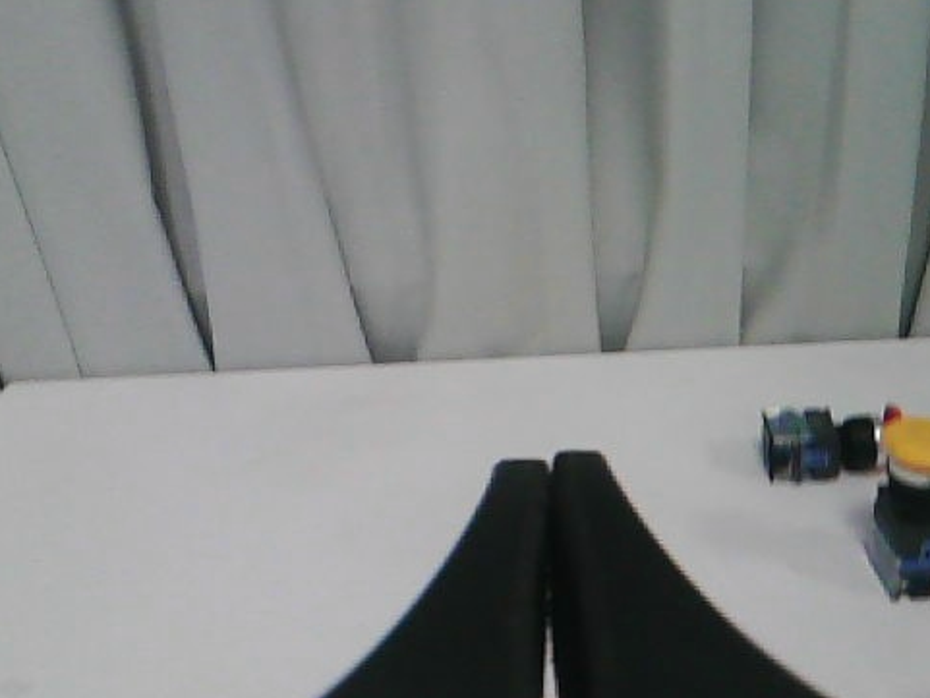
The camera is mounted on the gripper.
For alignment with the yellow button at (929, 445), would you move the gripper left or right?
Should be right.
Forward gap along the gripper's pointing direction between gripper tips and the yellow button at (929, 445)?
It's 0.264 m.
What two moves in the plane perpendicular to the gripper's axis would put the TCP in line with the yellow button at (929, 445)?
Move the gripper 0.157 m to the right and 0.127 m down.
